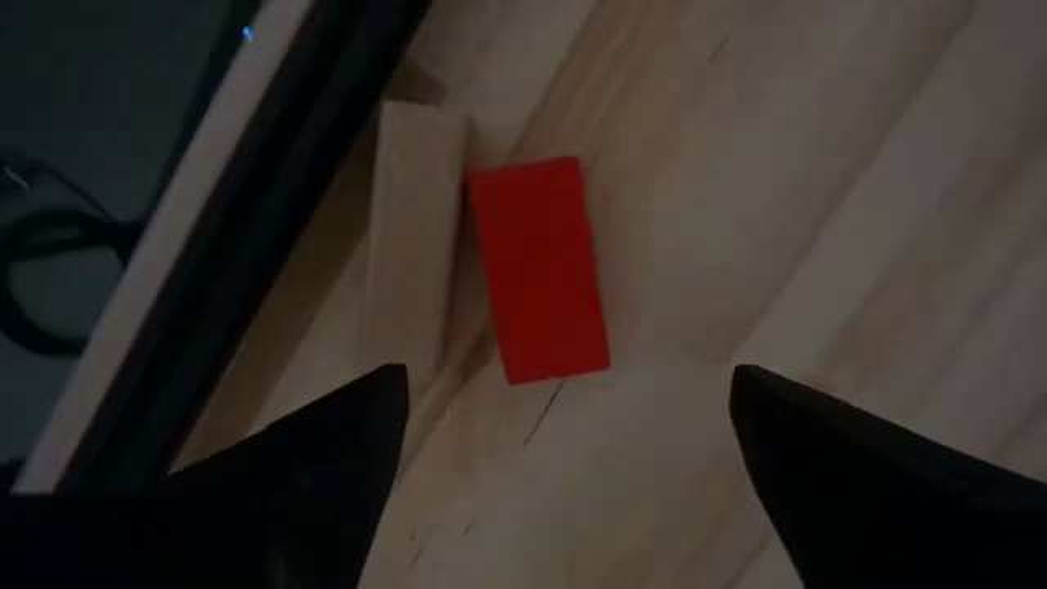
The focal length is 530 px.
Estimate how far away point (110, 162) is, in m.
0.16
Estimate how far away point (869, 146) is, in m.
0.15
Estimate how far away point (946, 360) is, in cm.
16.1
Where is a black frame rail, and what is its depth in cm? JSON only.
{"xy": [313, 146], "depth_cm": 14.3}
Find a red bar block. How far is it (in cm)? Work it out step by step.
Position in the image: (540, 270)
Edges: (523, 163), (555, 379)
Size in pixels = √((555 − 523)² + (379 − 163)²) = 218 px
Real size ≈ 6.0 cm
Depth = focal length × real size ÷ size in pixels = 530 × 6.0 ÷ 218 = 14.6 cm
